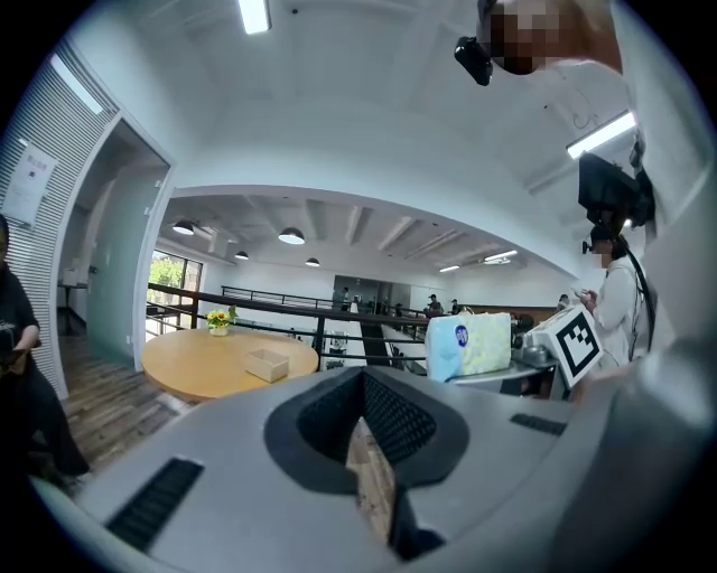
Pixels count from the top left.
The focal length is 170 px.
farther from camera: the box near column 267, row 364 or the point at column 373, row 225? point at column 373, row 225
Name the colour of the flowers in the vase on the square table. The table is round rather than square, and the flowers on it are yellow.
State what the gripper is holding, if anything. nothing
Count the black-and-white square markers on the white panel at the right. one
